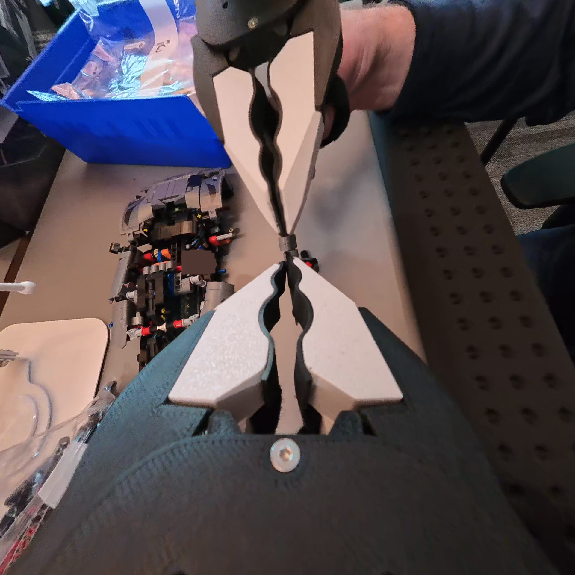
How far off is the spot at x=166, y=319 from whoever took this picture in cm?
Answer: ~21.7 centimeters.
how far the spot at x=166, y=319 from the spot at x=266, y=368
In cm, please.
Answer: ~17.8 centimeters.
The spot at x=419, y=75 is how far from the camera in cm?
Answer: ~21.7 centimeters.
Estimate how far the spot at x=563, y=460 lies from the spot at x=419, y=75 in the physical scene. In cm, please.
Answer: ~31.4 centimeters.
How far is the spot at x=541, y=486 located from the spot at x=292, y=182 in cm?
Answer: ~24.4 centimeters.
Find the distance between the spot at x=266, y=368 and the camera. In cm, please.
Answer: ~7.2 centimeters.
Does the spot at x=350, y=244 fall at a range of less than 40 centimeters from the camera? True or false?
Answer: True.
